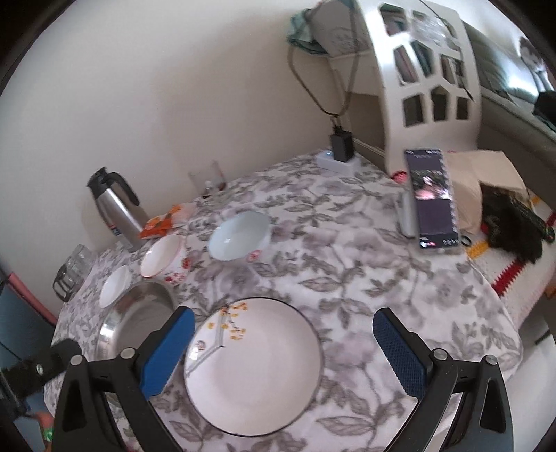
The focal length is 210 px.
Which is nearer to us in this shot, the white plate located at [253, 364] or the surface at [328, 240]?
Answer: the white plate located at [253, 364]
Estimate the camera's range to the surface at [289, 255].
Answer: 354mm
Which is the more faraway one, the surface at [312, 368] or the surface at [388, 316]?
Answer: the surface at [312, 368]
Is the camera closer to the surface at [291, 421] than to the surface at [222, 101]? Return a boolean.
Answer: true
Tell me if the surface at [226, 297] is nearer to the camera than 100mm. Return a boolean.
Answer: false
